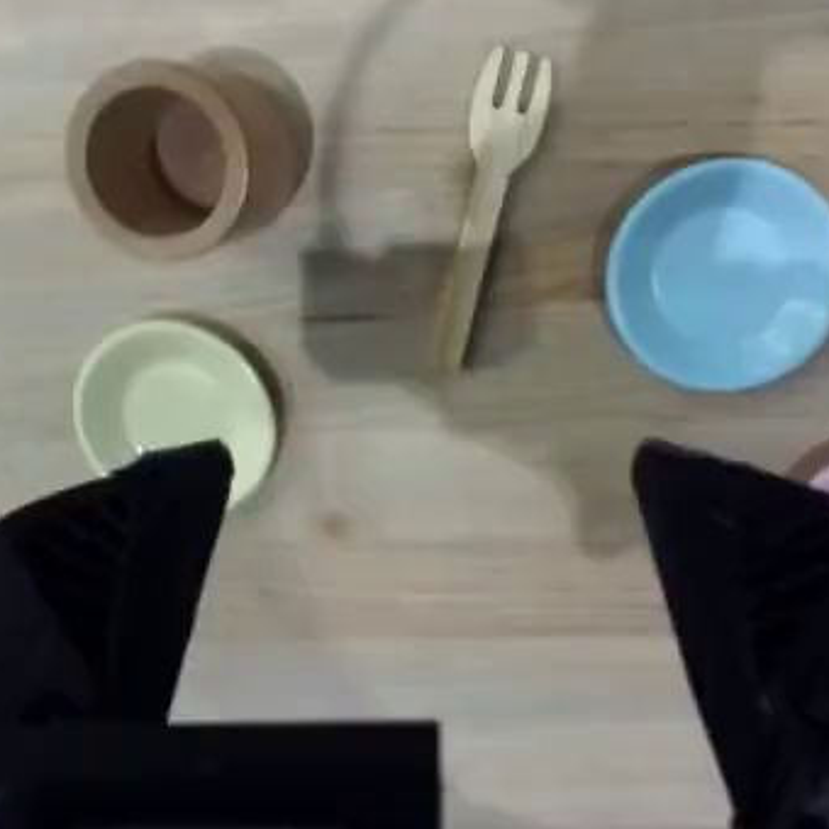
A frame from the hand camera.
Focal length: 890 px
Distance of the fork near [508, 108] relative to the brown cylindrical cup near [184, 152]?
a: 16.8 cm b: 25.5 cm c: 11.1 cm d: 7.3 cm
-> c
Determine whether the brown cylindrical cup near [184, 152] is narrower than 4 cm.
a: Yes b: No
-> b
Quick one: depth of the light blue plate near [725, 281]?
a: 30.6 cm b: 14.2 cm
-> a
